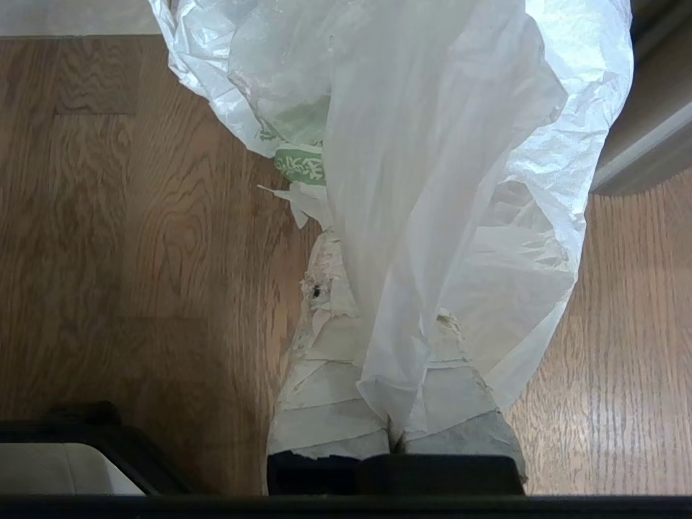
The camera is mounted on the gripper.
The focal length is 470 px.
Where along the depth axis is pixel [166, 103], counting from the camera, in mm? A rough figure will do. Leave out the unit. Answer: 703
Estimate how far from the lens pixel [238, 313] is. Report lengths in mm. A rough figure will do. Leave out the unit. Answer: 649
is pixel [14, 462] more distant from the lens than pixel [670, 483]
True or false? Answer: False
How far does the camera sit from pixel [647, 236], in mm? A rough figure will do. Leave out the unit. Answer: 672
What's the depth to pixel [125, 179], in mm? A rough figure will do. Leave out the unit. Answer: 682
